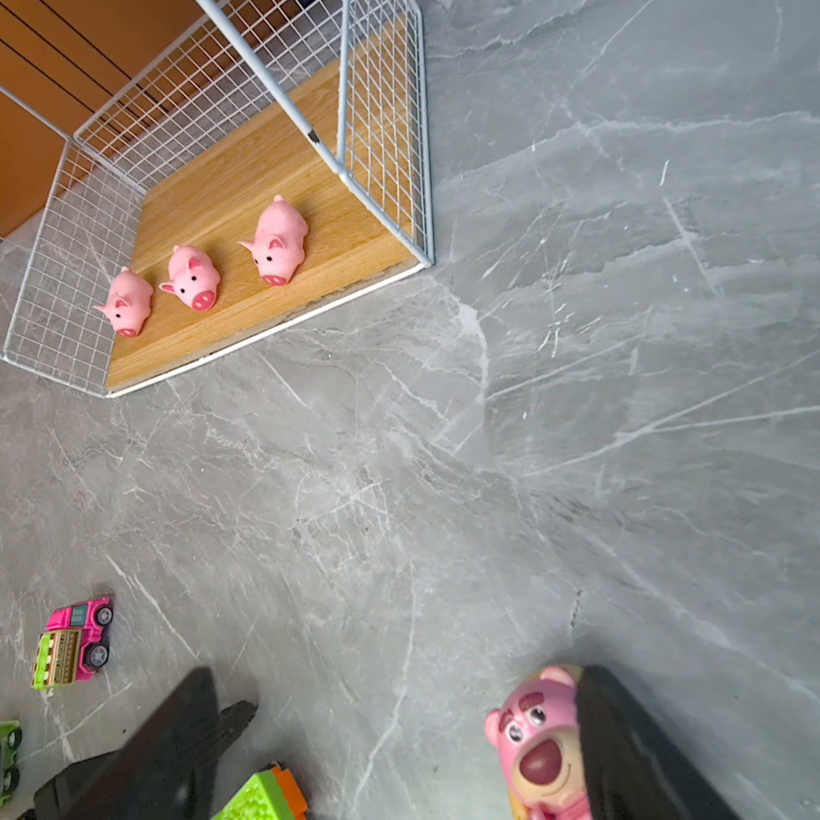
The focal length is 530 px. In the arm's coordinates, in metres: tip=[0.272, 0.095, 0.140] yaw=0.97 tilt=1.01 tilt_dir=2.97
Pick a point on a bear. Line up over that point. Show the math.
Bear: pixel (538, 751)
Going straight down, the gripper lands at: (563, 666)
Gap right in the picture: about -0.007 m
Gap up in the picture: about -0.022 m
Picture right, in the arm's axes = (cos(yaw), sin(yaw)) = (cos(0.97), sin(0.97)) = (0.565, 0.825)
Picture up, in the arm's axes = (-sin(yaw), cos(yaw)) = (-0.825, 0.565)
Move = gap right * picture right + gap up * picture up = -0.007 * (0.565, 0.825) + (-0.022) * (-0.825, 0.565) = (0.014, -0.018) m
Goal = tip + move = (0.272, 0.095) + (0.014, -0.018) = (0.286, 0.077) m
Distance to move = sqrt(0.014^2 + (-0.018)^2) = 0.023 m
Already lined up (within 0.02 m)? 0.023 >= 0.02, so no
